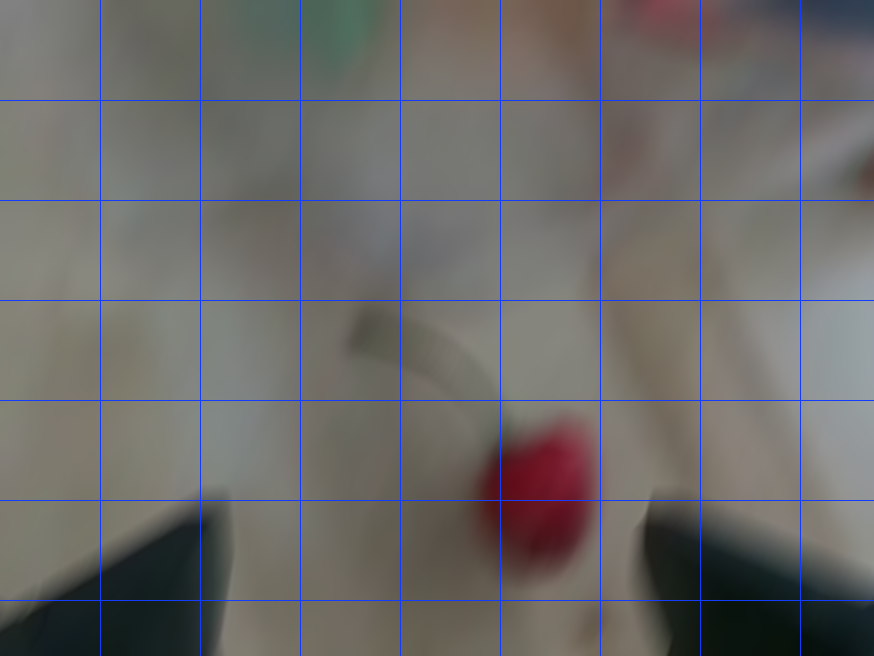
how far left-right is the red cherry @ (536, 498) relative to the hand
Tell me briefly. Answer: Something like 1.3 cm right.
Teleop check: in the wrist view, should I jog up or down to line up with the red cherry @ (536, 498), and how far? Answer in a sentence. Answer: The red cherry @ (536, 498) is 0.2 cm up.
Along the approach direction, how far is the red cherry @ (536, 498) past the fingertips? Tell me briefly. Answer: About 0.9 cm along the axis.
